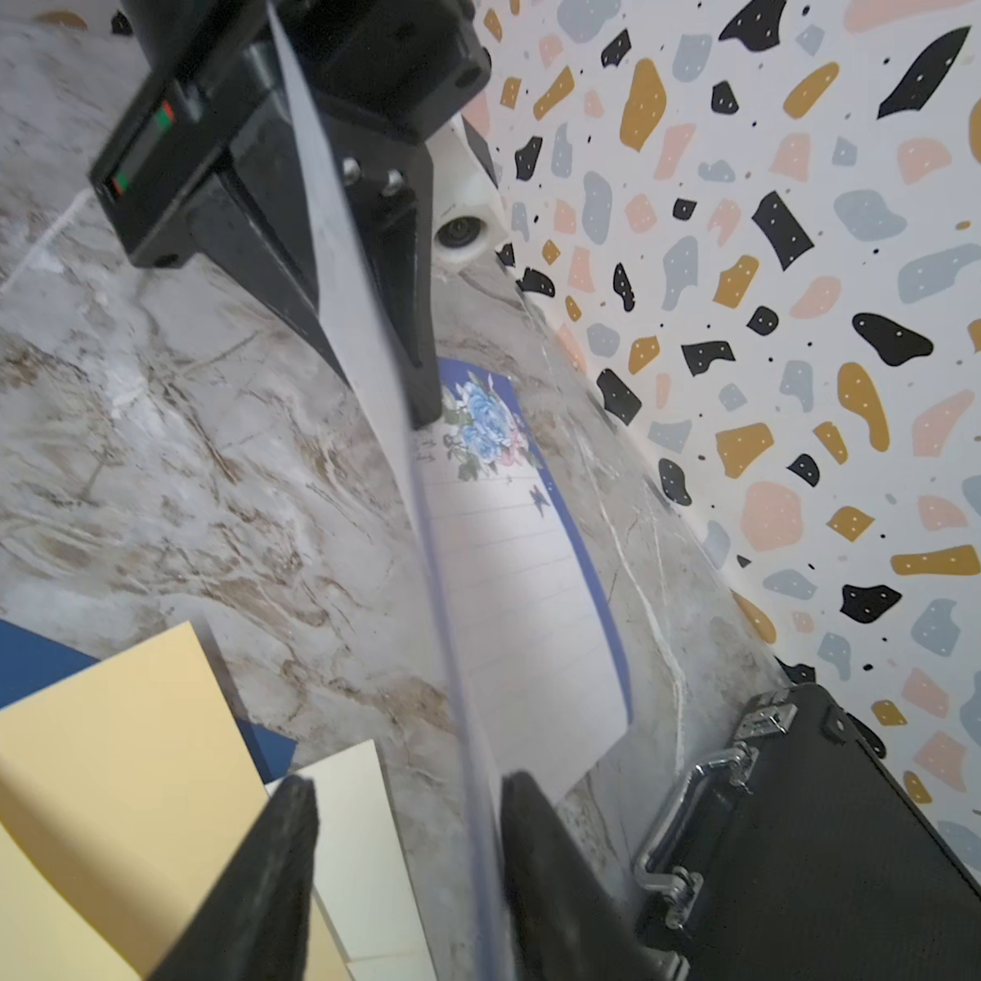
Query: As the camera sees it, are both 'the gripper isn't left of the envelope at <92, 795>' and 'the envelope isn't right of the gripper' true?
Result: yes
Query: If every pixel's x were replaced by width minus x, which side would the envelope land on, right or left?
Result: right
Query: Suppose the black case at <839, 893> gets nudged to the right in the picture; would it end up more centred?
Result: no
